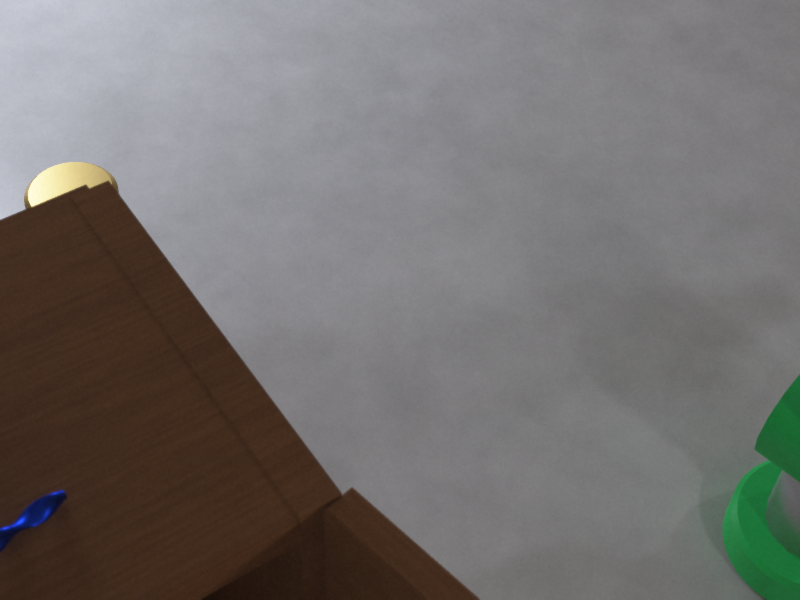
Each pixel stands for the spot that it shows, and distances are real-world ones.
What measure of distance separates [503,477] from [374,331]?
17.4 cm

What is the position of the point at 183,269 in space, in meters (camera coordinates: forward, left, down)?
(1.118, 0.189, -0.027)

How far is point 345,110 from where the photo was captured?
1257mm

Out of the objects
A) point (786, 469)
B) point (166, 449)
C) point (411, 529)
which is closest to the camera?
point (166, 449)

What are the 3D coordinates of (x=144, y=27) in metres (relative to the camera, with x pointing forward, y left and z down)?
(1.330, 0.265, -0.282)

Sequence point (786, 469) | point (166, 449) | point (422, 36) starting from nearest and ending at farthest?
point (166, 449) < point (786, 469) < point (422, 36)

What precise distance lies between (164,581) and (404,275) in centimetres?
70.3

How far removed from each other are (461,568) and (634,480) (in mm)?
157

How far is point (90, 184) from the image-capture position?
1.027m

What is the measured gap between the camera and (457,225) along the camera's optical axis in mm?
1162

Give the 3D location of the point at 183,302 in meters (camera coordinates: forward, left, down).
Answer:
(0.511, 0.086, 0.001)

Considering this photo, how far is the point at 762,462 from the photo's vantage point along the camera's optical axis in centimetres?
100.8

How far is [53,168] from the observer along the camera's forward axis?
3.405ft

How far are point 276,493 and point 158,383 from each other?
67mm

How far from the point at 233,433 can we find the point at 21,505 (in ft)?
0.257

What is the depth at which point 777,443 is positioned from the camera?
33.27 inches

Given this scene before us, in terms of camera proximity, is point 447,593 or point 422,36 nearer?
point 447,593

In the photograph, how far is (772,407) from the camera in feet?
3.419

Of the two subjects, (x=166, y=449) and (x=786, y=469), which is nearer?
(x=166, y=449)

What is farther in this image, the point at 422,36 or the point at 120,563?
the point at 422,36

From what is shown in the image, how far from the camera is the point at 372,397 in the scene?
3.401ft

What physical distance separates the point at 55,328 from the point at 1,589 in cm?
11.2

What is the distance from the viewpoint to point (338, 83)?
128.2cm
